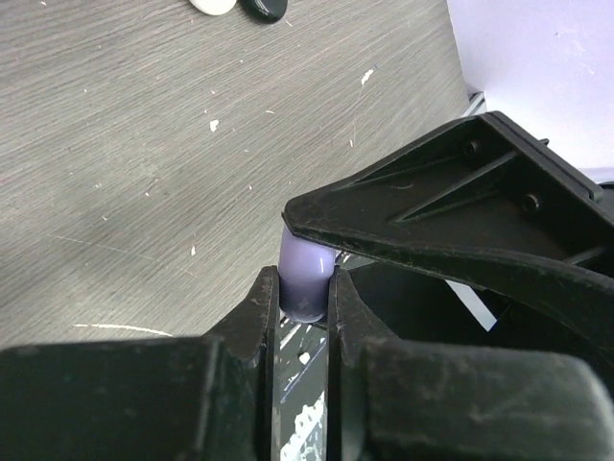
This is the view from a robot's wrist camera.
Depth reading at the spot at (413, 240)?
(A) 0.064 meters
(B) 0.117 meters
Answer:
B
How far off is the spot at (37, 293) from whoever took this picture?
(A) 0.395 meters
(B) 0.136 meters
(C) 0.080 meters
(D) 0.232 meters
Answer:
D
If I drew a straight line from the spot at (585, 122) to the spot at (495, 44), how long would it be?
(A) 0.088 meters
(B) 0.134 meters
(C) 0.203 meters
(D) 0.307 meters
Answer:
C
Looking at this photo, would you say the spot at (495, 44) is nearer to the camera than the spot at (76, 200)?
(A) Yes
(B) No
Answer:
B
Tell me the distance between the spot at (76, 200) and the spot at (413, 240).
(A) 0.106 meters
(B) 0.227 meters
Answer:
B
